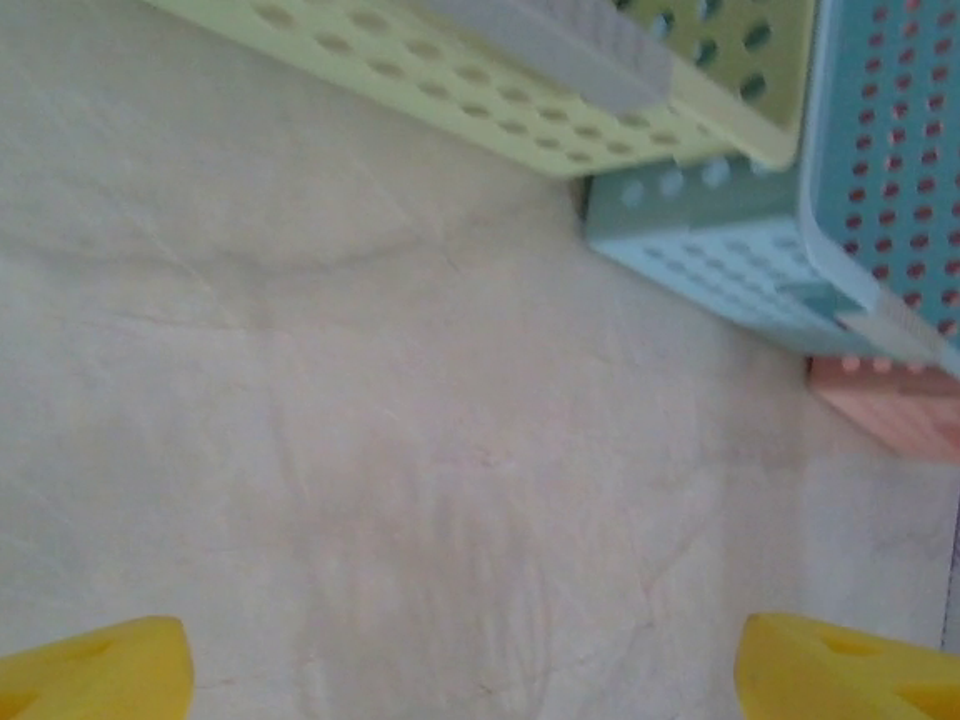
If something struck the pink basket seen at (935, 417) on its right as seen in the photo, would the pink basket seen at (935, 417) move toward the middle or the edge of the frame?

the middle

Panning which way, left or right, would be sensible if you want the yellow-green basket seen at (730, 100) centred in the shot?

right

